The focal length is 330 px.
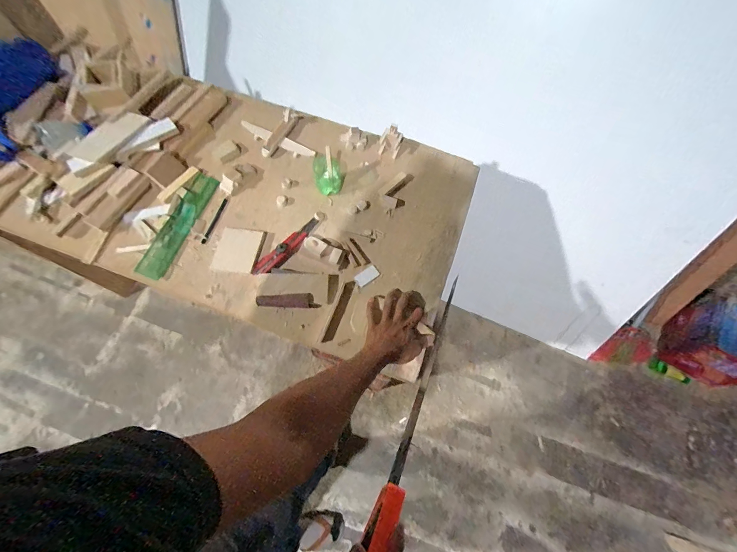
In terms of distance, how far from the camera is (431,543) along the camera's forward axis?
1.129 metres

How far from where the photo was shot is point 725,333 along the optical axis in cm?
115.4

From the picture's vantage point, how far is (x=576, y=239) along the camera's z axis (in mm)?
1155

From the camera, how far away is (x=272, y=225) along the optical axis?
71.2 cm

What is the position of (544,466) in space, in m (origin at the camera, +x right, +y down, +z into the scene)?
(0.652, 0.704, 1.205)

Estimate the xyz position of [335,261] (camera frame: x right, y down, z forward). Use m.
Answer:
(-0.067, -0.029, 0.666)

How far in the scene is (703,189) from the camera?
941 millimetres

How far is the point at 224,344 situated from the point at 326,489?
0.684 m

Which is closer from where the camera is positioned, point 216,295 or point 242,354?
point 216,295

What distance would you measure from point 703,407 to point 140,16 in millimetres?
2406

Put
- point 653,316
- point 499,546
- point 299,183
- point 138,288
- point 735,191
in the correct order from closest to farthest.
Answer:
point 299,183, point 735,191, point 499,546, point 653,316, point 138,288

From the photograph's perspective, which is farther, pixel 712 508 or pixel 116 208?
pixel 712 508

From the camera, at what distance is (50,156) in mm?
686

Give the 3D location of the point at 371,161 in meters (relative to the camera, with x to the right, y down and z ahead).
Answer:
(0.006, -0.270, 0.768)

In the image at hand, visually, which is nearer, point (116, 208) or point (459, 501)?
point (116, 208)

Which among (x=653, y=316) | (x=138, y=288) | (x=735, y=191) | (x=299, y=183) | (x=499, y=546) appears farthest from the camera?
(x=138, y=288)

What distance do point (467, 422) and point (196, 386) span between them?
109.4 centimetres

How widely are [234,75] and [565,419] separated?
5.857 feet

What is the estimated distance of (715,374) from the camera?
123.6cm

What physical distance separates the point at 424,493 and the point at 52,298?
1.652 meters

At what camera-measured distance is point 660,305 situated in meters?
1.256

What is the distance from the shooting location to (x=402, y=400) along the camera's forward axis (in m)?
1.265

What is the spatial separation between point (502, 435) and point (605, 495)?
38.7cm
